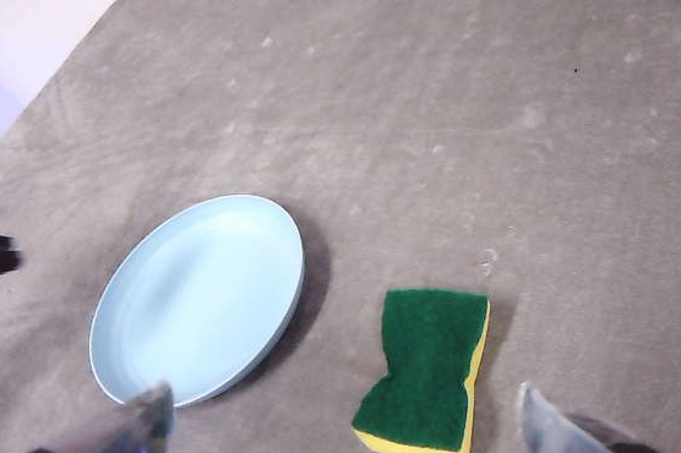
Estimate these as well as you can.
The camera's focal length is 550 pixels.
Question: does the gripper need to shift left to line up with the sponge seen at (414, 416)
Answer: no

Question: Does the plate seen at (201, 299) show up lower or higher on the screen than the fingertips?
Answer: higher

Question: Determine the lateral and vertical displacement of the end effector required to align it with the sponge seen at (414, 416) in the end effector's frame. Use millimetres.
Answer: right 37 millimetres / down 105 millimetres

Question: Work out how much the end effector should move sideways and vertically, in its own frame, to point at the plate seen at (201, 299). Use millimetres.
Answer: left 126 millimetres / down 105 millimetres

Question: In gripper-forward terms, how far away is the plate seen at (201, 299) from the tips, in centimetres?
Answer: 32.4 centimetres

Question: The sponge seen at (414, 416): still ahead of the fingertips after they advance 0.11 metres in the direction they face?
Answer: yes

